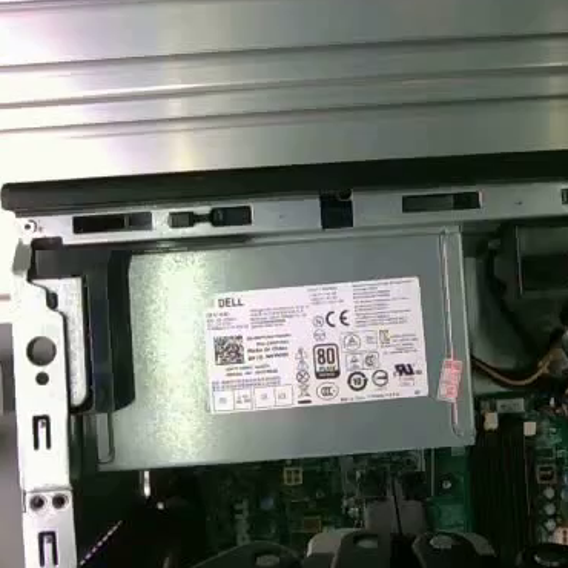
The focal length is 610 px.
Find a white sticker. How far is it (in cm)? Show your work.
Pixel: (341, 343)
Endpoints: (207, 354), (423, 336)
Size in pixels = sqrt((423 - 207)^2 + (354 - 336)^2) = 217 px
Physical size: about 7.6 cm
Depth = focal length * physical size / size in pixels = 610 * 7.6 / 217 = 21.4 cm
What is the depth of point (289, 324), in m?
0.214
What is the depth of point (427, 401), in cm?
21.5
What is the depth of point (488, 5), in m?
0.377
